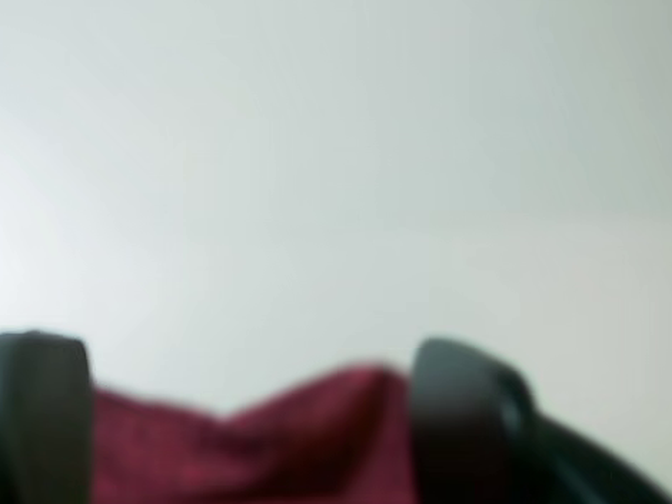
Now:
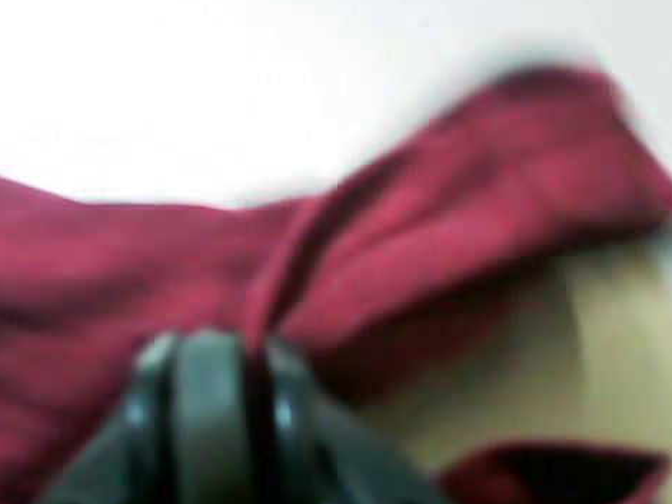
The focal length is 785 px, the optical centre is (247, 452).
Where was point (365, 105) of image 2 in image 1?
[135, 311]
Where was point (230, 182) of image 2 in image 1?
out of view
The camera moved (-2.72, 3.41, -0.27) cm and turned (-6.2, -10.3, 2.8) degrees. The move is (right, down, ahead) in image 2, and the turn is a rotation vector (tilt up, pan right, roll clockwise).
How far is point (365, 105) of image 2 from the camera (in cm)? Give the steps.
In image 1: (135, 311)
Lens distortion: small
With the camera's turn undone = (135, 311) rotated by (6.2, 10.3, -2.8) degrees = (267, 225)
Parallax in y = 225 − 105 = 120 px
Pixels from centre = 225 − 452 = -227 px
Depth = (focal length × move down − pixels from centre × move ahead) / parallax = (785 × 3.41 − (-227) × (-0.27)) / 120 = (2676.85 − 61.29) / 120 = 2615.56 / 120 = 21.8 cm
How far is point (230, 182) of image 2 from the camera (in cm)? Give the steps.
In image 1: out of view, so can't triangulate
Depth by eye ≈ 21.5 cm
